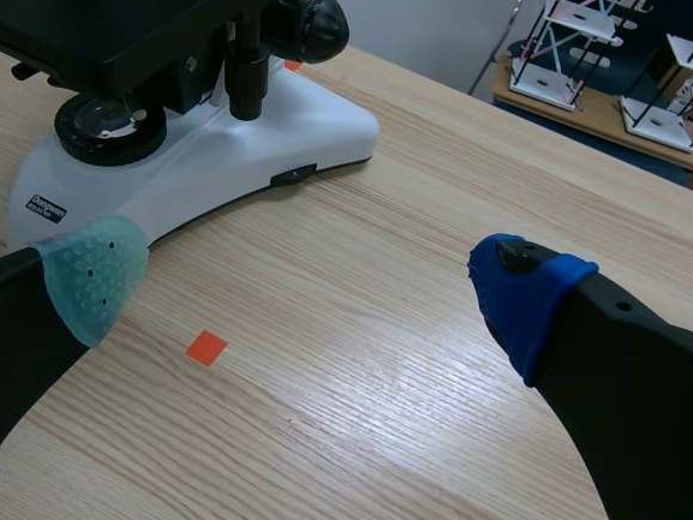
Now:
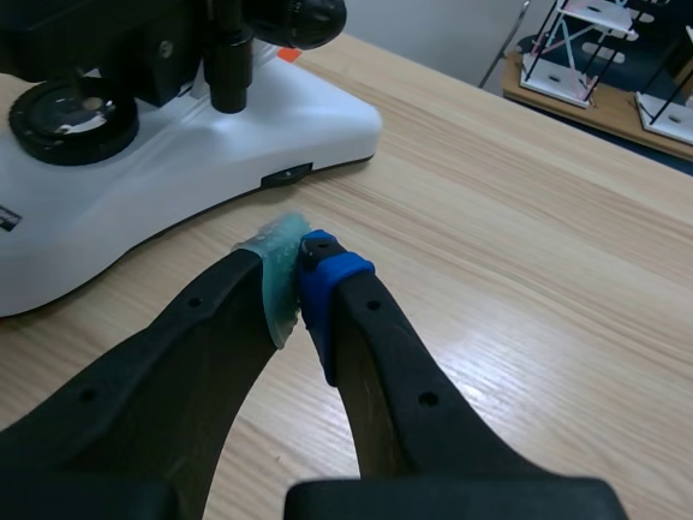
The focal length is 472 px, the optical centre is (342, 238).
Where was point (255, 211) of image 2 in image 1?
[264, 207]
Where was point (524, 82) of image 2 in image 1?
[513, 85]
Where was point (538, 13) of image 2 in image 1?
[527, 20]
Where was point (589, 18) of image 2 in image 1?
[574, 26]
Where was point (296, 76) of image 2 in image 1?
[301, 84]
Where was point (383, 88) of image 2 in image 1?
[380, 94]
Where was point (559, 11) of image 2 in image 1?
[546, 18]
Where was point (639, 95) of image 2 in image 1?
[623, 99]
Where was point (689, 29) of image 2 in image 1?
[670, 36]
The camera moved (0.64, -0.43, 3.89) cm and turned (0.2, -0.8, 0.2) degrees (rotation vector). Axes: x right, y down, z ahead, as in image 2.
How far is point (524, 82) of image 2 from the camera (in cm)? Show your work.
Same point in image 1: (513, 85)
Lens distortion: small
Corrected for the turn = (513, 85) rotated by (-0.2, 0.8, -0.2) degrees = (520, 85)
Disparity in x = 520 - 524 = -4 px, too small to triangulate
Estimated depth: about 103.4 cm
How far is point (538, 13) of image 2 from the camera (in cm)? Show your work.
Same point in image 1: (527, 20)
Lens distortion: small
Corrected for the turn = (527, 20) rotated by (-0.2, 0.8, -0.2) degrees = (534, 20)
Disparity in y = 20 - 13 = 7 px, too small to triangulate
Estimated depth: about 121.7 cm
